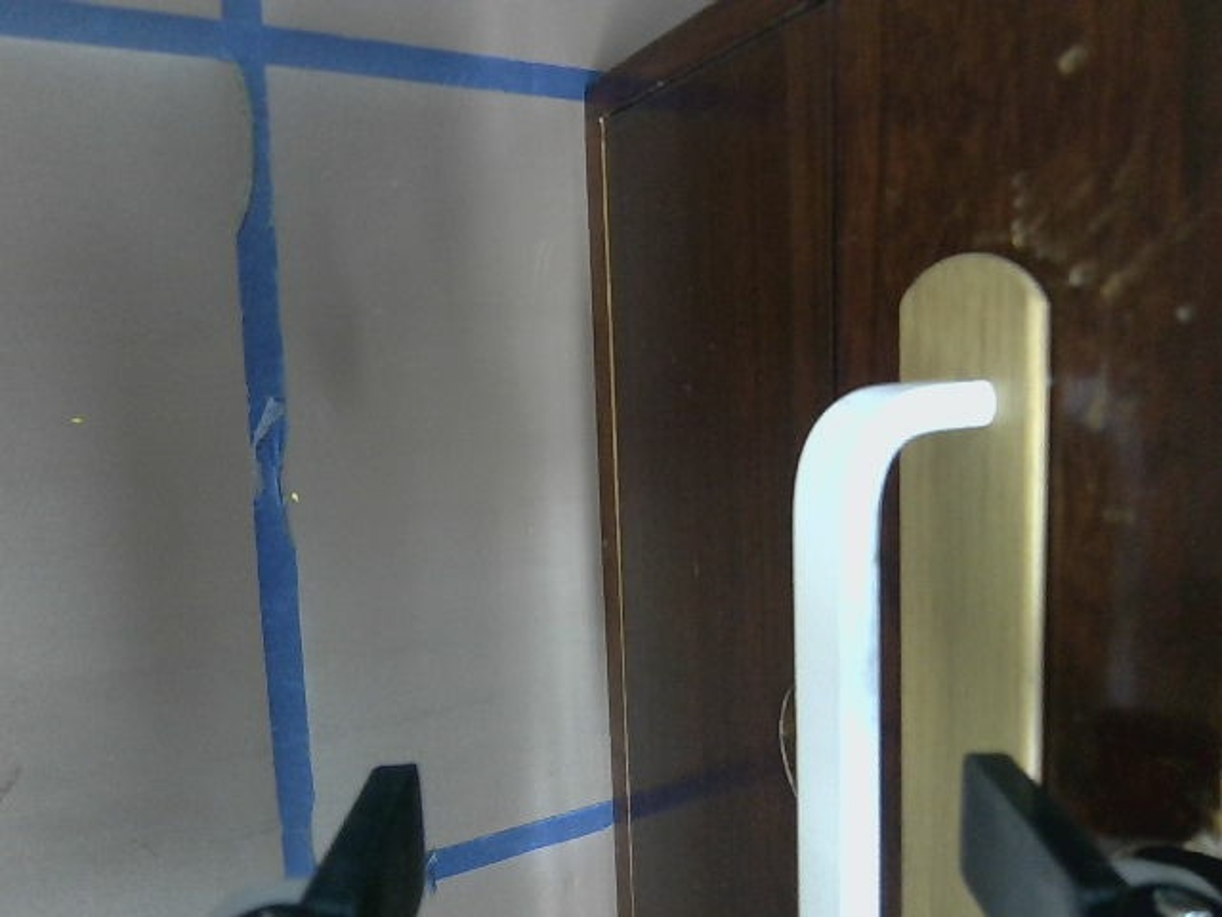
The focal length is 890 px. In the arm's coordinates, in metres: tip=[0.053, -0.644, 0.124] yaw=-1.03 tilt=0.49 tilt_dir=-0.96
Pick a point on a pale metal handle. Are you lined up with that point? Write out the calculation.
Pale metal handle: pixel (850, 449)
Going straight down, the gripper lands at: (462, 622)
Gap right in the image ≈ 0.013 m
Gap up in the image ≈ 0.061 m
Image right, in the arm's axes = (cos(yaw), sin(yaw)) = (cos(-1.03), sin(-1.03)) = (0.515, -0.857)
Image up, in the arm's axes = (-sin(yaw), cos(yaw)) = (0.857, 0.515)
Move = gap right · image right + gap up · image up = 0.013 · (0.515, -0.857) + 0.061 · (0.857, 0.515) = (0.059, 0.020) m
New position = tip + move = (0.053, -0.644) + (0.059, 0.020) = (0.112, -0.624) m
Length of the move = √(0.059² + 0.020²) = 0.062 m
Lined up (within 0.02 m)? 0.062 ≥ 0.02, so no
